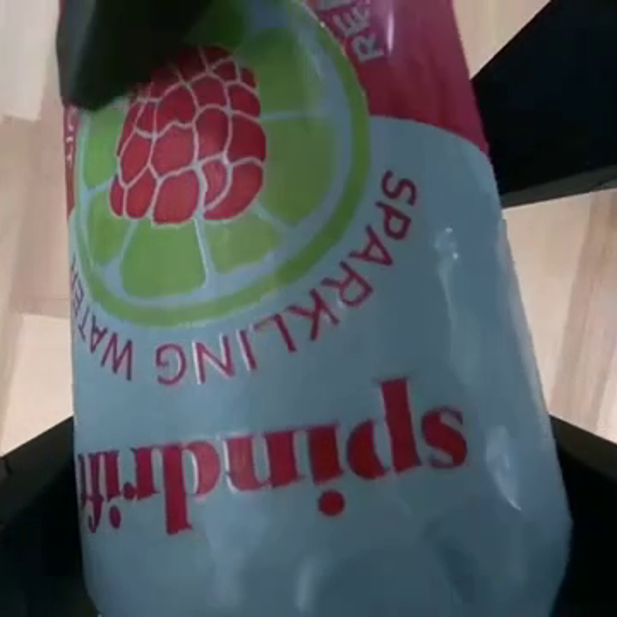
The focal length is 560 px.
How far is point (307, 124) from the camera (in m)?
0.062
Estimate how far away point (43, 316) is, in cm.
23.5
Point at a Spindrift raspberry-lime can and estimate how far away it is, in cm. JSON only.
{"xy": [316, 463], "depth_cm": 5.8}
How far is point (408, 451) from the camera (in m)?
0.058
